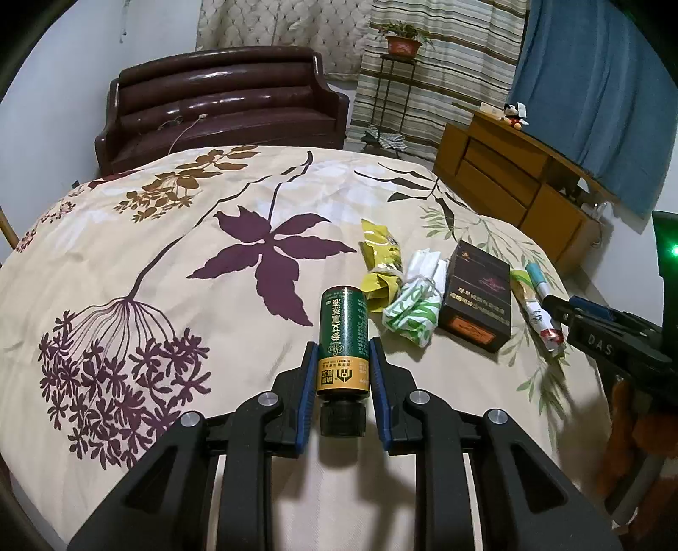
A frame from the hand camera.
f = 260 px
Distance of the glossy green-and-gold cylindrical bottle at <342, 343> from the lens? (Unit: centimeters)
Approx. 10.9 cm

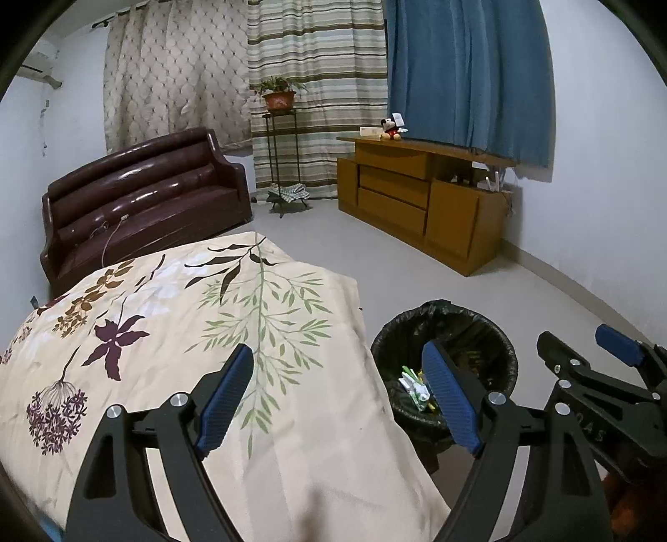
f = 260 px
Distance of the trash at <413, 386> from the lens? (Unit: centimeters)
Approx. 39.1 cm

